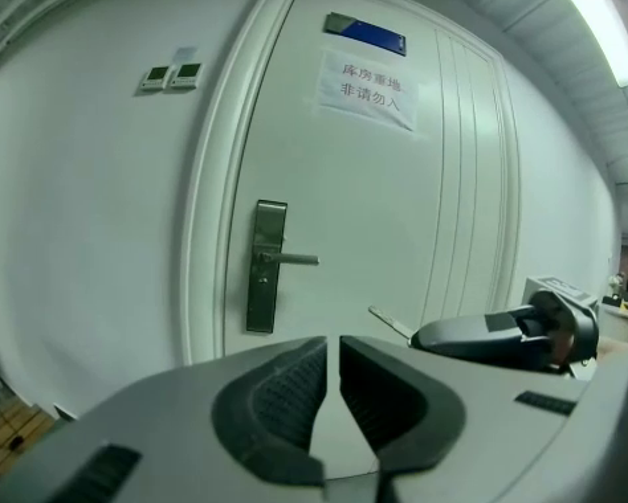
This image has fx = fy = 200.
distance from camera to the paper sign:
18.0 in
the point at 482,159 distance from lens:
20.6 in
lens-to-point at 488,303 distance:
22.8 in
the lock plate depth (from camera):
18.6 in
